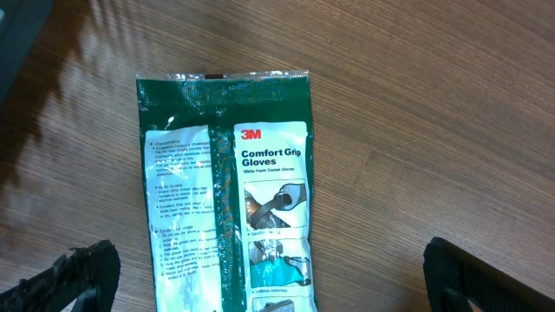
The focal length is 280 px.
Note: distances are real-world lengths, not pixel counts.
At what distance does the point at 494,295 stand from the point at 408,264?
21.5cm

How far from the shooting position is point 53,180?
0.718ft

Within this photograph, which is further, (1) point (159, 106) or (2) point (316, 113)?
(2) point (316, 113)

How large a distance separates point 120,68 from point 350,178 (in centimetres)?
21.9

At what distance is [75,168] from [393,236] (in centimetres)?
27.8

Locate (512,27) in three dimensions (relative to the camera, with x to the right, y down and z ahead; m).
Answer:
(0.246, -0.136, 0.293)

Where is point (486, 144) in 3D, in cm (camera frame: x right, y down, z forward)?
(20.9, -1.3, 27.9)

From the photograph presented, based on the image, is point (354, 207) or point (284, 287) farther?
point (354, 207)

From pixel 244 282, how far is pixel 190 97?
156 mm

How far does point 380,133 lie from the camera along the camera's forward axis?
0.262m

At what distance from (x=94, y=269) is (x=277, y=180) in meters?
0.155

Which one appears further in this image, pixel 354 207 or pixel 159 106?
pixel 354 207

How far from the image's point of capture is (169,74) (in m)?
0.236

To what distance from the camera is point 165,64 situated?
237 mm

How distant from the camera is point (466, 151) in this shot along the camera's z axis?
27.5 centimetres

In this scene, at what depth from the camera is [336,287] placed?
0.249 meters

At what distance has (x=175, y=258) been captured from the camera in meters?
0.217

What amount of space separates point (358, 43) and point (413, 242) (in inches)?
7.62

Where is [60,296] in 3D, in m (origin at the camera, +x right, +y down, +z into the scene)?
(-0.054, 0.035, 0.069)

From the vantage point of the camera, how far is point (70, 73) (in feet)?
0.738

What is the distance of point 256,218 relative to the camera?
224 millimetres
